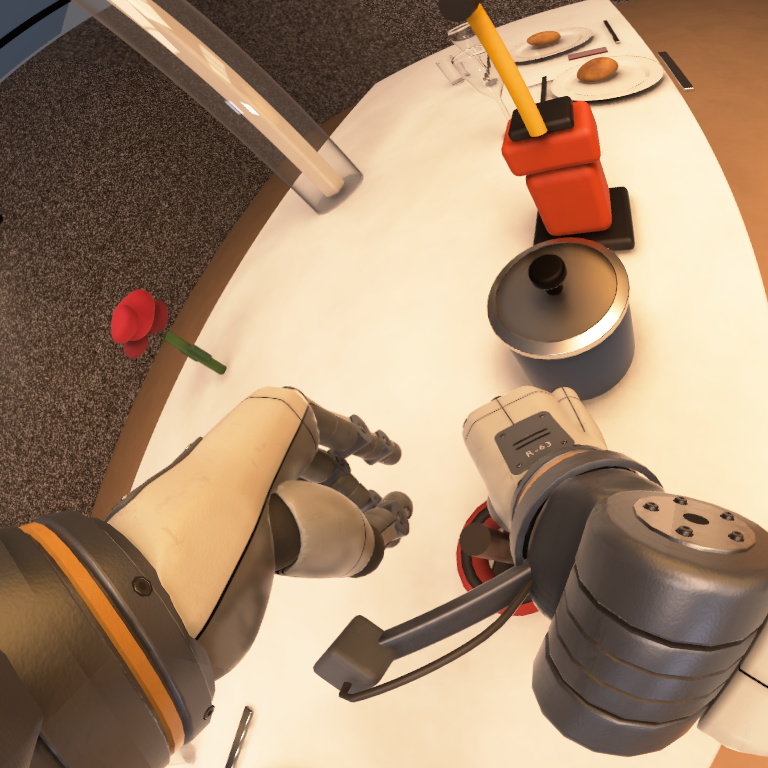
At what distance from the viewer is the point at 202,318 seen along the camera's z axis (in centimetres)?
381.6

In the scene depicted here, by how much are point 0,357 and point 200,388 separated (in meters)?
4.489

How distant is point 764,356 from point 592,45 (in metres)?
1.073

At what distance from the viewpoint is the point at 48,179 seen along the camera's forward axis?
120.00 inches

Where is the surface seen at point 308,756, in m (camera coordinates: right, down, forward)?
(-0.093, 0.458, 0.304)

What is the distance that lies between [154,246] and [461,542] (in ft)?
18.442

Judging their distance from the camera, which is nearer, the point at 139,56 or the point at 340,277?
the point at 340,277

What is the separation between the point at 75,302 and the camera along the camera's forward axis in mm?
3619

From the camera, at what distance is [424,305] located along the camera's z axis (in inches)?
22.05

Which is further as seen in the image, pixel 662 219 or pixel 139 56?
pixel 139 56

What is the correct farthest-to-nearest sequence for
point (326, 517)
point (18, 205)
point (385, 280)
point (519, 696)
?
1. point (18, 205)
2. point (385, 280)
3. point (519, 696)
4. point (326, 517)

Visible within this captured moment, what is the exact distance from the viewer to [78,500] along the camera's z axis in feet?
11.973

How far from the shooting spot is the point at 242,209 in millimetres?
5369

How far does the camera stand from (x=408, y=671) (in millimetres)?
314

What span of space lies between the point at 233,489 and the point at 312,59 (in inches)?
273.62

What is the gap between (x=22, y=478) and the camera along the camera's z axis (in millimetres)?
3079

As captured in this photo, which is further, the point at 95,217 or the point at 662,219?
the point at 95,217

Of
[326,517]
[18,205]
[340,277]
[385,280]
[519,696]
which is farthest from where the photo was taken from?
[18,205]

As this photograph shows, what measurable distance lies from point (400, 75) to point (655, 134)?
5.537ft

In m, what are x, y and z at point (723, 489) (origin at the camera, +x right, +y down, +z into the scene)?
(0.288, 0.090, 0.225)

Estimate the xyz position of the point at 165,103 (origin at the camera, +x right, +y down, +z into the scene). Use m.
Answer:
(-3.349, -4.299, 4.067)

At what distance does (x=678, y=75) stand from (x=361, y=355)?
879mm

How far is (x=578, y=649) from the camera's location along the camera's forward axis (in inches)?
2.53
